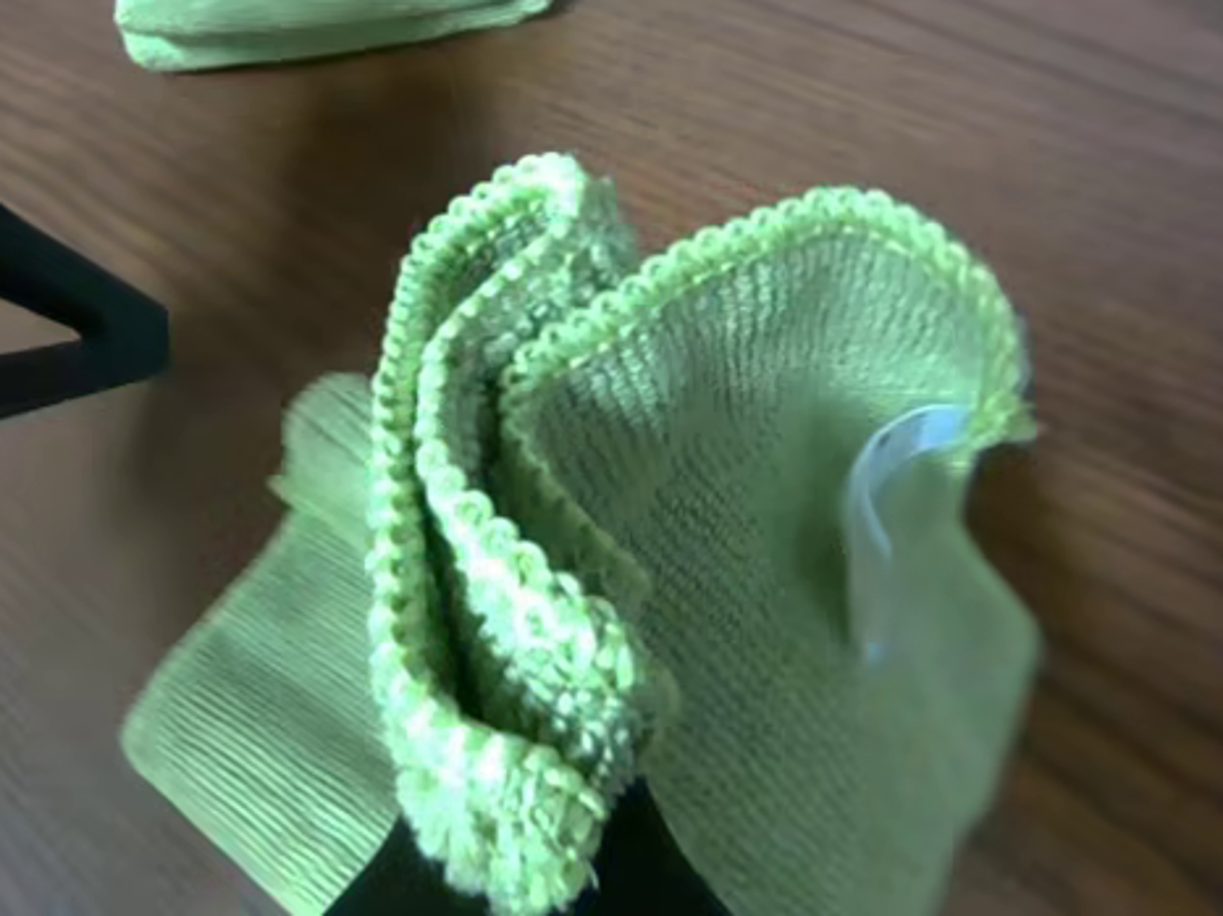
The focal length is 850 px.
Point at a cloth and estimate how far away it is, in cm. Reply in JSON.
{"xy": [203, 19], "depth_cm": 27.8}
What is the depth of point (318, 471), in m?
0.233
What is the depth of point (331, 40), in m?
0.290
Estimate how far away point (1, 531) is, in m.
0.252
